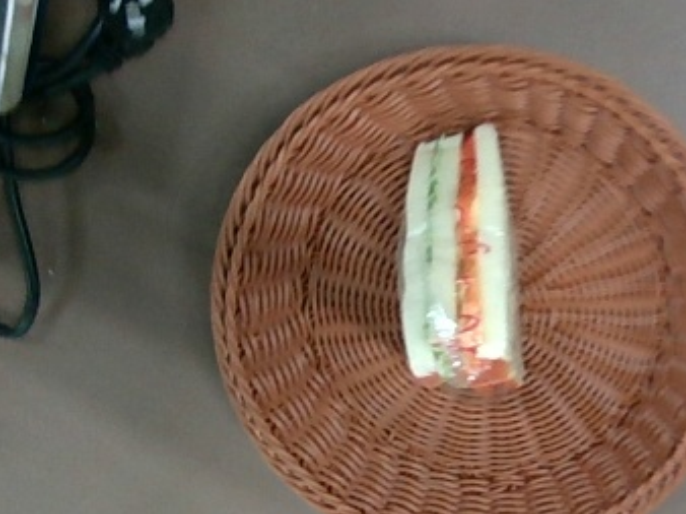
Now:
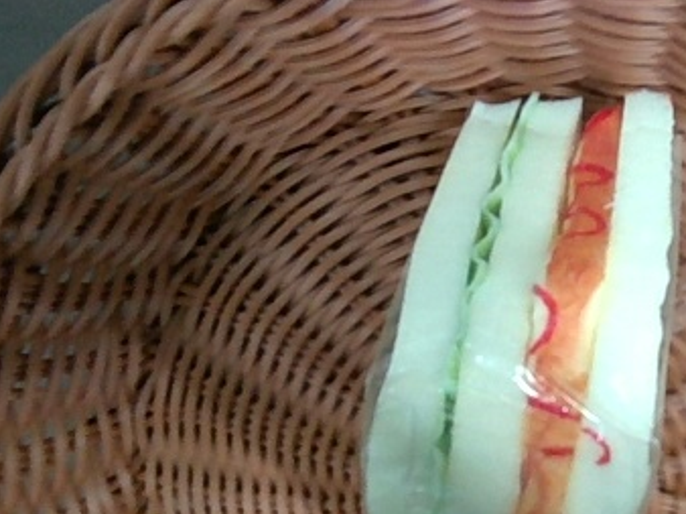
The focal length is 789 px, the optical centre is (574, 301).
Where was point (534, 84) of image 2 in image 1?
[443, 122]
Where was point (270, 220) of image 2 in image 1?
[345, 211]
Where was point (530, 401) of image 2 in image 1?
[458, 241]
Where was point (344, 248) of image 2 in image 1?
[380, 215]
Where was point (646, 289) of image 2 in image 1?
[494, 195]
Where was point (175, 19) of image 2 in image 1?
[296, 138]
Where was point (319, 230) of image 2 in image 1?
[367, 210]
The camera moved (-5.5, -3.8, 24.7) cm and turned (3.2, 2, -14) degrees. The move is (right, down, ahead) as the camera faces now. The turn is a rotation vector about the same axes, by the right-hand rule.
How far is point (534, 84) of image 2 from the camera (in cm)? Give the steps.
Match in image 1: (443, 122)
Lens distortion: small
Corrected for the turn = (443, 122) rotated by (-3.2, -2, 14) degrees = (458, 137)
Parallax in x = 458 − 534 = -76 px
Pixels from centre = 458 − 574 = -116 px
Depth = (focal length × move right − pixels from centre × move ahead) / parallax = (789 × (-5.5) − (-116) × 24.7) / (-76) = (-4339.5 − (-2865.2)) / (-76) = -1474.3 / (-76) = 19.4 cm
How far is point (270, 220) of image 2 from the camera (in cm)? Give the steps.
Match in image 1: (345, 211)
Lens distortion: small
Corrected for the turn = (345, 211) rotated by (-3.2, -2, 14) degrees = (340, 198)
Parallax in x = 340 − 270 = 70 px
Pixels from centre = 340 − 574 = -234 px
Depth = (focal length × move right − pixels from centre × move ahead) / parallax = (789 × (-5.5) − (-234) × 24.7) / 70 = (-4339.5 − (-5779.8)) / 70 = 1440.3 / 70 = 20.6 cm
